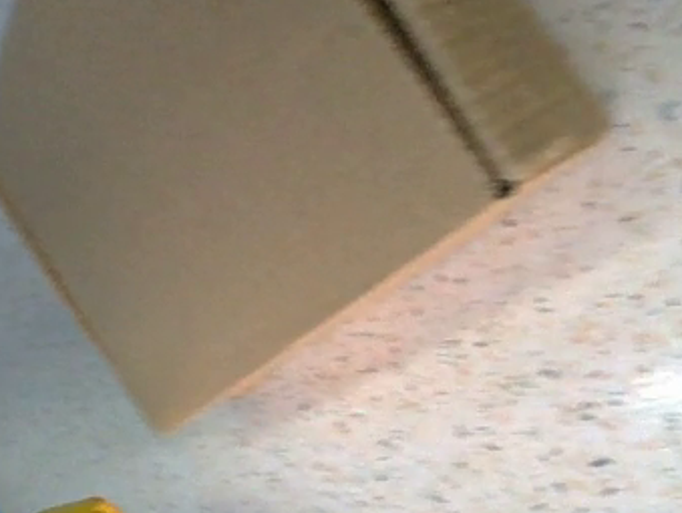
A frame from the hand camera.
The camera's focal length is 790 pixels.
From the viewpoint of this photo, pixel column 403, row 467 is 277 mm away.
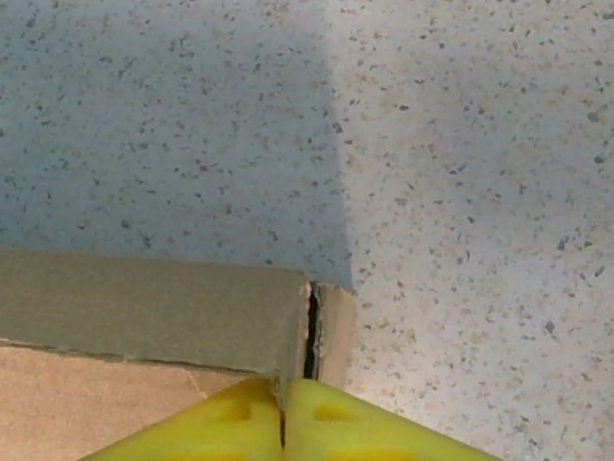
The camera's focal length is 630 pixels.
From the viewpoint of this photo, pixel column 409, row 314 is 247 mm away.
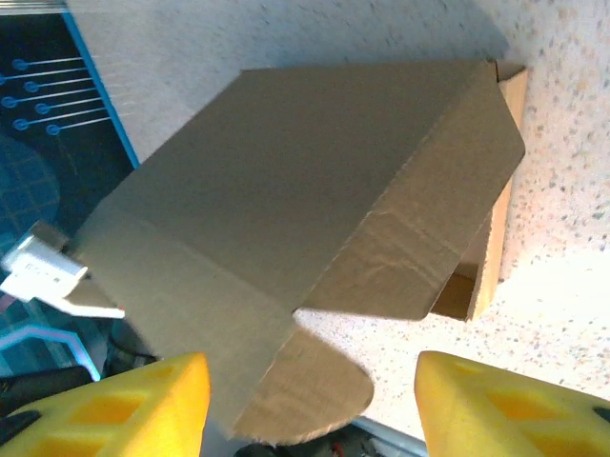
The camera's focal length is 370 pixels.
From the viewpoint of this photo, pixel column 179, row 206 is 194 mm away.
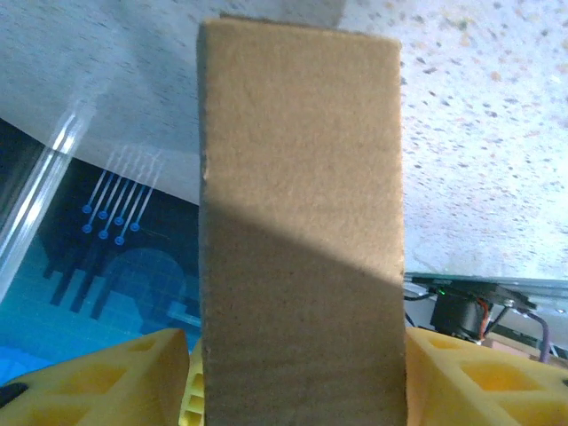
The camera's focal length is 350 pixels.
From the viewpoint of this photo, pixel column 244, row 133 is 71 mm away.
